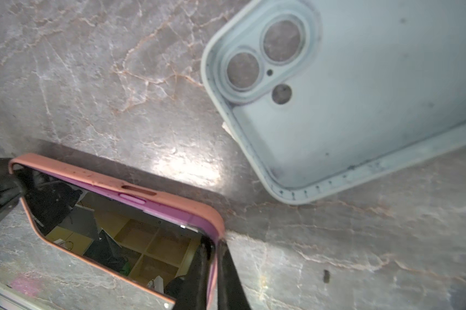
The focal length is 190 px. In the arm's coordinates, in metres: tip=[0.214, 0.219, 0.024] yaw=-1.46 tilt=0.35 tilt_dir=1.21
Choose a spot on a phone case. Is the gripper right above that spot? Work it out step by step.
Phone case: at (70, 170)
Where the gripper would land: (211, 251)
Offset right in the image ≈ -0.092 m
Offset up in the image ≈ 0.028 m
Image right, in the arm's axes = (cos(yaw), sin(yaw)) = (cos(-1.46), sin(-1.46)) = (0.111, -0.994)
Image up, in the arm's axes = (-sin(yaw), cos(yaw)) = (0.994, 0.111)
Move = offset right * image right + offset up * image up = -0.092 * (0.111, -0.994) + 0.028 * (0.994, 0.111) = (0.018, 0.095) m
New position = tip + move = (0.214, 0.219) + (0.018, 0.095) = (0.232, 0.314) m
Length of the move = sqrt(0.018^2 + 0.095^2) = 0.097 m
Lined up (within 0.02 m)? 0.097 >= 0.02, so no
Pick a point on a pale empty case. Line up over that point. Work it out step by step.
Pale empty case: at (368, 90)
Where the gripper would land: (211, 251)
Offset right in the image ≈ 0.058 m
Offset up in the image ≈ 0.075 m
Image right, in the arm's axes = (cos(yaw), sin(yaw)) = (cos(-1.46), sin(-1.46)) = (0.111, -0.994)
Image up, in the arm's axes = (-sin(yaw), cos(yaw)) = (0.994, 0.111)
Move = offset right * image right + offset up * image up = 0.058 * (0.111, -0.994) + 0.075 * (0.994, 0.111) = (0.081, -0.049) m
New position = tip + move = (0.214, 0.219) + (0.081, -0.049) = (0.295, 0.170) m
Length of the move = sqrt(0.081^2 + (-0.049)^2) = 0.095 m
Already lined up (within 0.02 m)? 0.095 >= 0.02, so no
